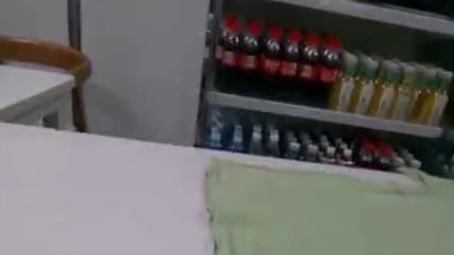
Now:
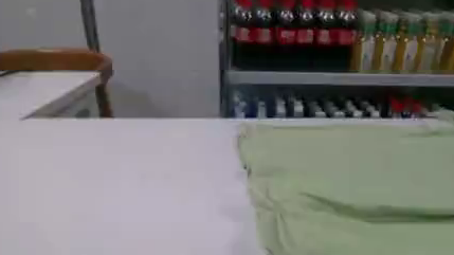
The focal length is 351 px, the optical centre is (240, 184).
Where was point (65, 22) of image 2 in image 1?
[47, 15]
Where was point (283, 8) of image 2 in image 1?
[270, 38]
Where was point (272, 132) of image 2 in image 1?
[241, 172]
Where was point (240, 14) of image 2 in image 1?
[227, 37]
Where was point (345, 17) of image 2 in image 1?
[329, 56]
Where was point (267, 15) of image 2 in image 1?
[253, 42]
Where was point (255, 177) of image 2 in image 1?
[218, 222]
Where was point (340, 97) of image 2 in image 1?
[316, 131]
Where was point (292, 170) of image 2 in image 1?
[256, 218]
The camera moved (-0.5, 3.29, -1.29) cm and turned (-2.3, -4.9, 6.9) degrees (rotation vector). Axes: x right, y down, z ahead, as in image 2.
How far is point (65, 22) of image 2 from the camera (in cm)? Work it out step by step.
In image 1: (47, 15)
Lens distortion: small
Without the rotation = (47, 15) rotated by (2.3, 4.9, -6.9) degrees = (62, 28)
Shift in y = 28 − 22 = 6 px, too small to triangulate
Depth ≈ 166.2 cm
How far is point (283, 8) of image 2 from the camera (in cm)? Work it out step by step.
In image 1: (270, 38)
Lens distortion: small
Without the rotation = (270, 38) rotated by (2.3, 4.9, -6.9) degrees = (282, 15)
Shift in y = 15 − 8 = 7 px, too small to triangulate
Depth ≈ 117.4 cm
